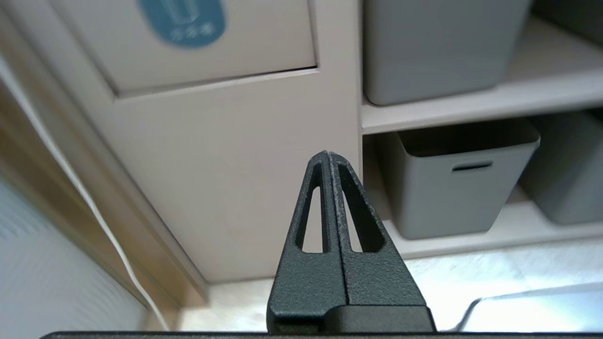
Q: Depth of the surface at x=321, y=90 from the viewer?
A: roughly 44.9cm
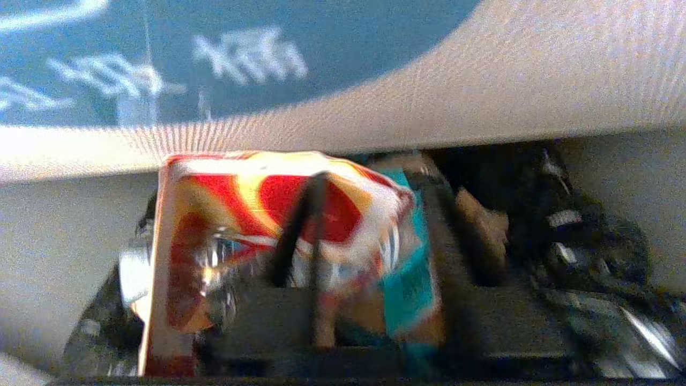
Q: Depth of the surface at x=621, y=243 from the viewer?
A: roughly 17.1cm
